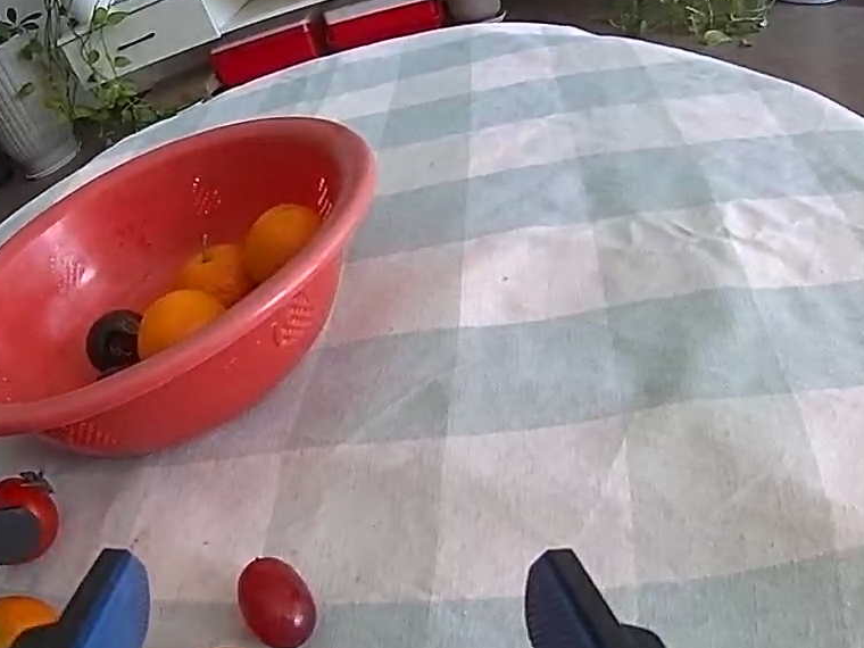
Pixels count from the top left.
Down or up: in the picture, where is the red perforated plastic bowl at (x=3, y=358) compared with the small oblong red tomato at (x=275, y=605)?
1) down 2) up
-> 2)
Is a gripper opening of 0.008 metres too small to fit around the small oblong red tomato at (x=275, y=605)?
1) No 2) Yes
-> 2)
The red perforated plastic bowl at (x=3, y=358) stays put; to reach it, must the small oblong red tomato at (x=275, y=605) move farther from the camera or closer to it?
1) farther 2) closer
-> 1)
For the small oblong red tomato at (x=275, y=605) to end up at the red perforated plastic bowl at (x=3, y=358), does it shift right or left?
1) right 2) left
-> 2)
